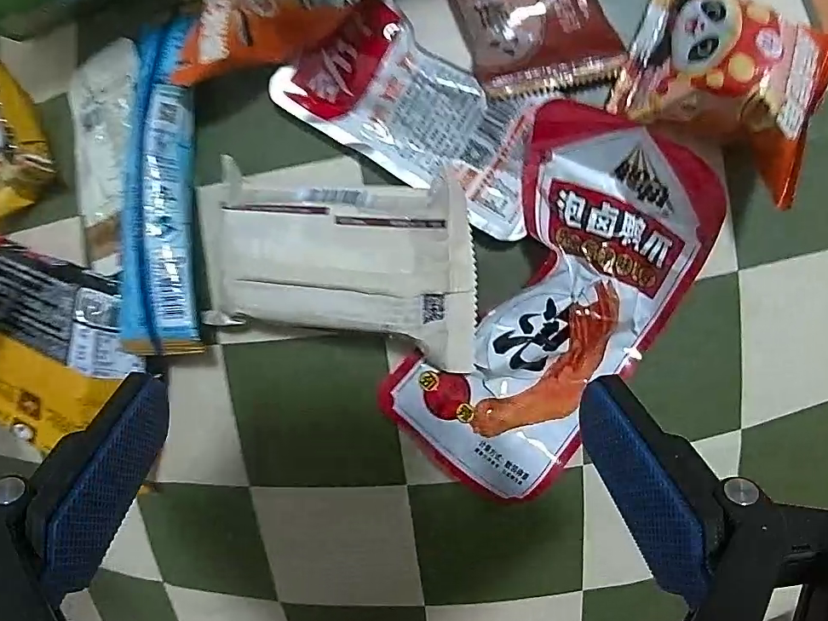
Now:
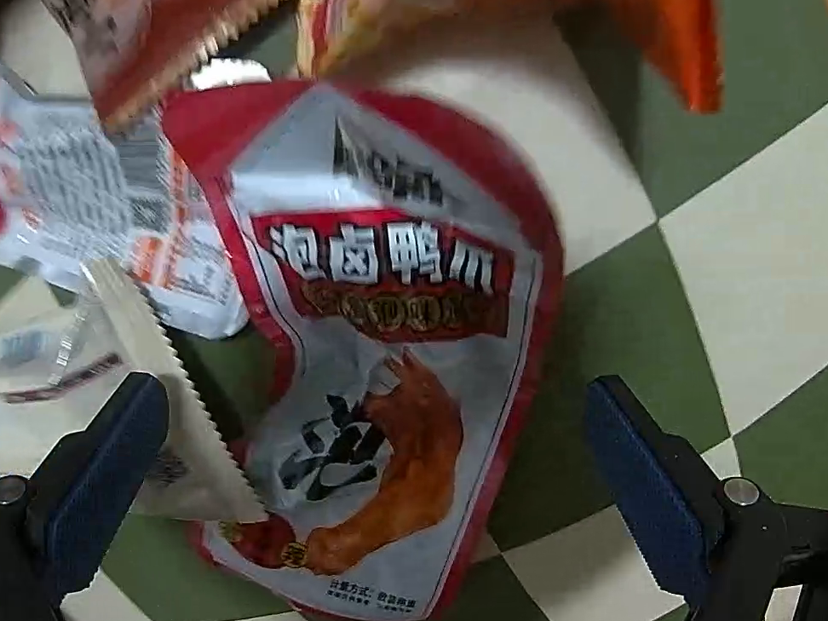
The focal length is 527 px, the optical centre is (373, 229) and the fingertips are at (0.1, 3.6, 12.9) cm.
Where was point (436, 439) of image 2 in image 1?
[587, 355]
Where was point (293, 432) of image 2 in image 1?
[513, 318]
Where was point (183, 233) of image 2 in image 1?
[493, 175]
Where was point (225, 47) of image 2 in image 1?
[565, 86]
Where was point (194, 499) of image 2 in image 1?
[433, 341]
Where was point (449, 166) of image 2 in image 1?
[679, 189]
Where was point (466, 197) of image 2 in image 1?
[676, 208]
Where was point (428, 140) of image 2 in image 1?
[676, 173]
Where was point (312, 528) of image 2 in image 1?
[485, 396]
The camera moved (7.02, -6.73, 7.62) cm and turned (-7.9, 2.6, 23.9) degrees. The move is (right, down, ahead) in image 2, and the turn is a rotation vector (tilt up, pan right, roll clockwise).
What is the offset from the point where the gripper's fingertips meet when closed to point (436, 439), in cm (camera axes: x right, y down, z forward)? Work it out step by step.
Same point in image 1: (587, 355)
Lens distortion: significant, but it mostly cancels in the depth
With the camera's turn undone = (587, 355) rotated by (7.9, -2.6, -23.9) degrees = (575, 192)
Shift in y = 192 - 439 = -247 px
Pixels from centre = 192 - 229 = -37 px
Depth = (focal length · move down - pixels from centre · move ahead) / shift = (527 · (-6.73) - (-37) · 7.62) / (-247) = (-3546.71 - (-281.94)) / (-247) = -3264.77 / (-247) = 13.2 cm
Right of the camera ≈ 1.7 cm
Down from the camera ≈ 5.6 cm
Offset = (right, down, depth) - fingertips = (1.7, 5.6, 13.2) - (0.1, 3.6, 12.9) = (1.6, 2.0, 0.3) cm
Between the fingers? no
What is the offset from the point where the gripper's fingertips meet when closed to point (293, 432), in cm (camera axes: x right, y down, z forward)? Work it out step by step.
Same point in image 1: (513, 318)
Lens distortion: small
With the camera's turn undone = (513, 318) rotated by (7.9, -2.6, -23.9) degrees = (496, 188)
Shift in y = 188 - 432 = -244 px
Pixels from centre = 188 - 229 = -41 px
Depth = (focal length · move down - pixels from centre · move ahead) / shift = (527 · (-6.73) - (-41) · 7.62) / (-244) = (-3546.71 - (-312.42)) / (-244) = -3234.29 / (-244) = 13.3 cm
Right of the camera ≈ -2.1 cm
Down from the camera ≈ 5.5 cm
Offset = (right, down, depth) - fingertips = (-2.1, 5.5, 13.3) - (0.1, 3.6, 12.9) = (-2.2, 1.9, 0.4) cm
Between the fingers? no
